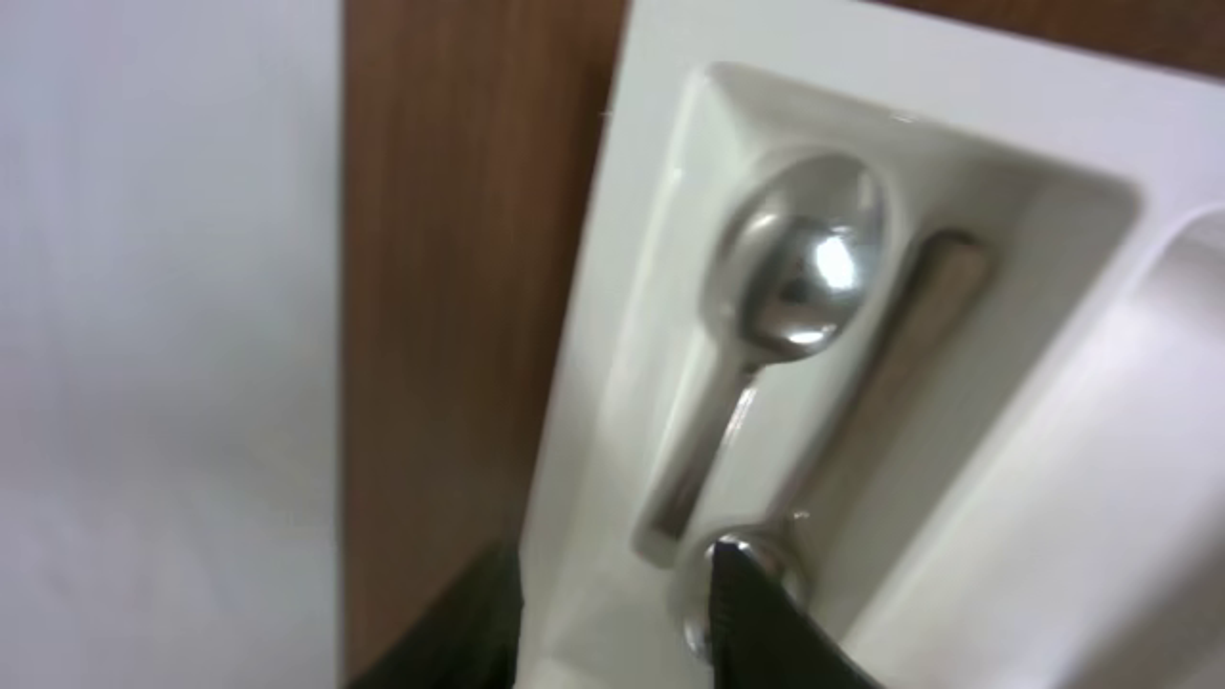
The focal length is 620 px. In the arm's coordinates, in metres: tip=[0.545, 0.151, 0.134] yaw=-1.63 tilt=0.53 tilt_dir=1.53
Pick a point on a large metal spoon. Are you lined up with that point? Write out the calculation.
Large metal spoon: at (793, 276)
Going straight down, the gripper lands at: (814, 306)
Offset right in the image: about -0.008 m
Offset up in the image: about 0.009 m
Image right, in the arm's axes = (cos(yaw), sin(yaw)) = (cos(-1.63), sin(-1.63)) = (-0.059, -0.998)
Image up, in the arm's axes = (-sin(yaw), cos(yaw)) = (0.998, -0.059)
Move = offset right * image right + offset up * image up = -0.008 * (-0.059, -0.998) + 0.009 * (0.998, -0.059) = (0.009, 0.007) m
Goal = tip + move = (0.545, 0.151) + (0.009, 0.007) = (0.554, 0.158) m
Length of the move = sqrt(0.009^2 + 0.007^2) = 0.011 m
Lined up (within 0.02 m)? 0.011 < 0.02, so yes
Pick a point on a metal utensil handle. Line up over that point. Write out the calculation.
Metal utensil handle: at (720, 422)
Going straight down, the gripper lands at: (814, 306)
Offset right in the image: about -0.028 m
Offset up in the image: about -0.053 m
Image right, in the arm's axes = (cos(yaw), sin(yaw)) = (cos(-1.63), sin(-1.63)) = (-0.059, -0.998)
Image up, in the arm's axes = (-sin(yaw), cos(yaw)) = (0.998, -0.059)
Move = offset right * image right + offset up * image up = -0.028 * (-0.059, -0.998) + (-0.053) * (0.998, -0.059) = (-0.051, 0.031) m
Goal = tip + move = (0.545, 0.151) + (-0.051, 0.031) = (0.494, 0.182) m
Length of the move = sqrt((-0.051)^2 + 0.031^2) = 0.060 m
Lined up already (within 0.02 m)? 0.060 >= 0.02, so no
